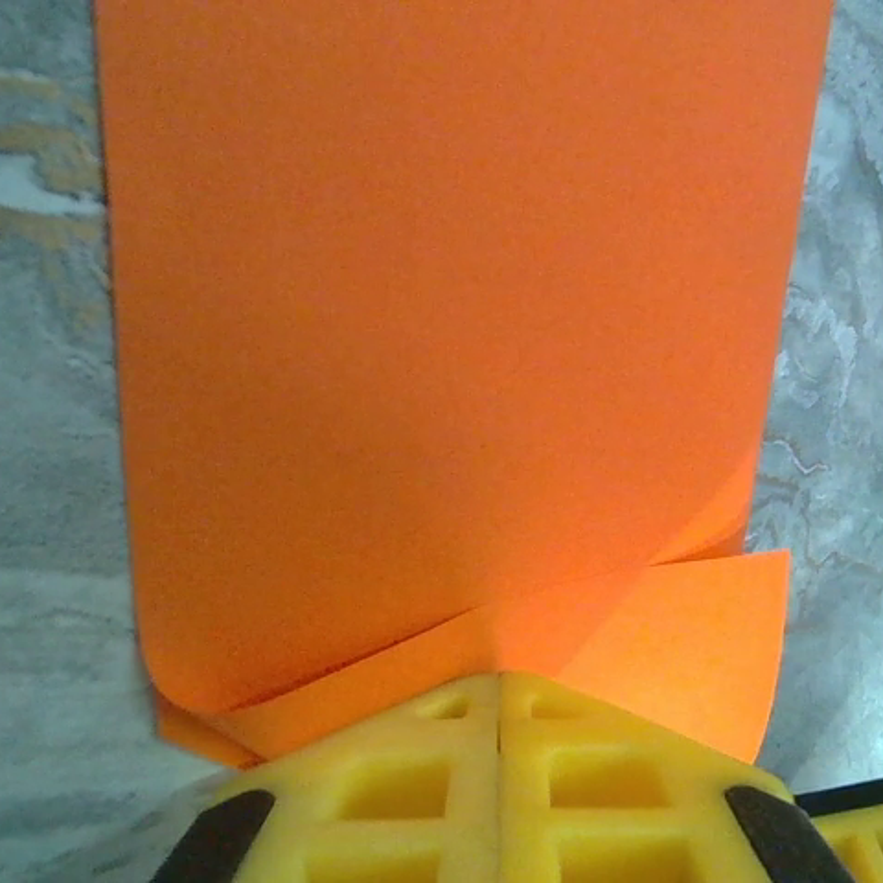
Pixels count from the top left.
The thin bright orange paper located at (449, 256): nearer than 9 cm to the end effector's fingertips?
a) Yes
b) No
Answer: a)
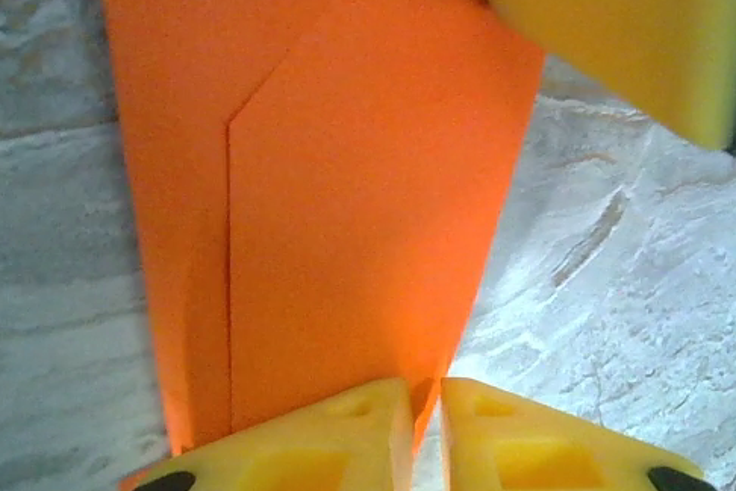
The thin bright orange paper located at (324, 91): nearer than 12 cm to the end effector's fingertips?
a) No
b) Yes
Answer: b)
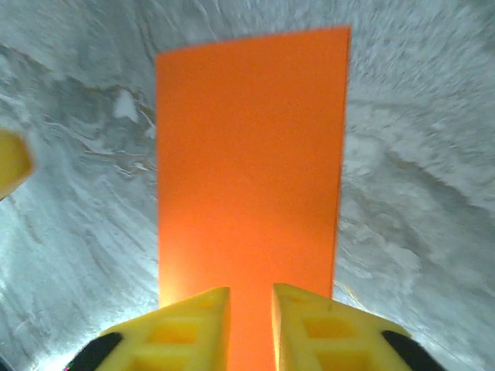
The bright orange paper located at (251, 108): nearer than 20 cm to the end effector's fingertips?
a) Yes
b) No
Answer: a)
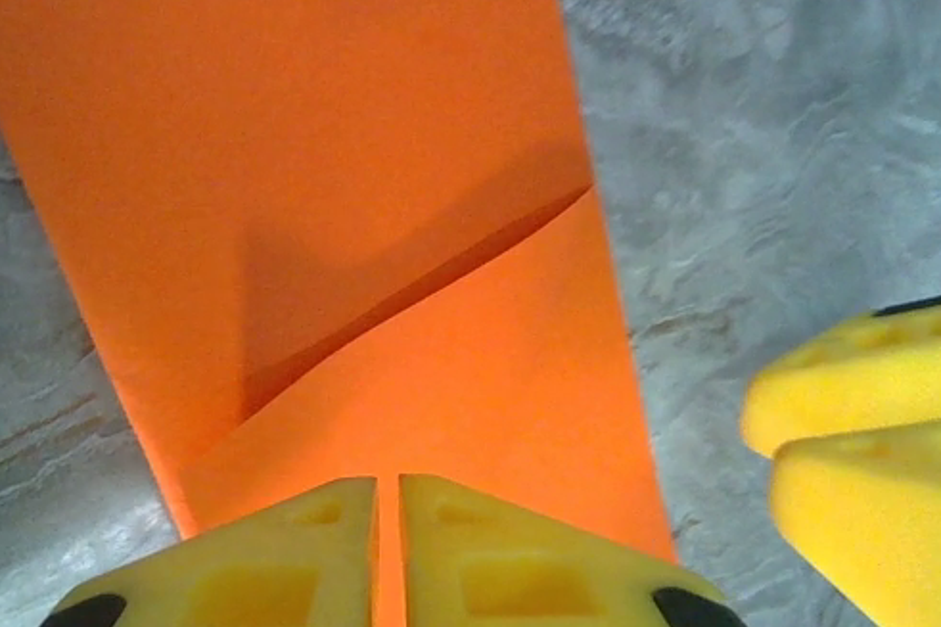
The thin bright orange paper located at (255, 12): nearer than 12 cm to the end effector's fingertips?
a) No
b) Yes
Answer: b)
